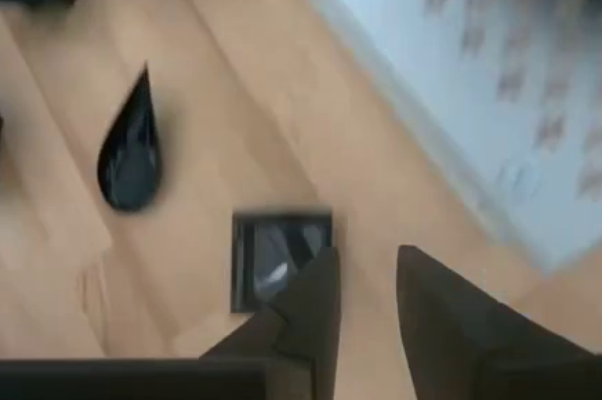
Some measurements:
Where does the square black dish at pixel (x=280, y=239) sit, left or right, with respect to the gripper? Should be left.
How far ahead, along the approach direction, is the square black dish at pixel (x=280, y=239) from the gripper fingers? 146 millimetres along the approach axis.
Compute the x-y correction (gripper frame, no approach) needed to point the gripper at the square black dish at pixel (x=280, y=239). It's 38 millimetres left and 67 millimetres down.
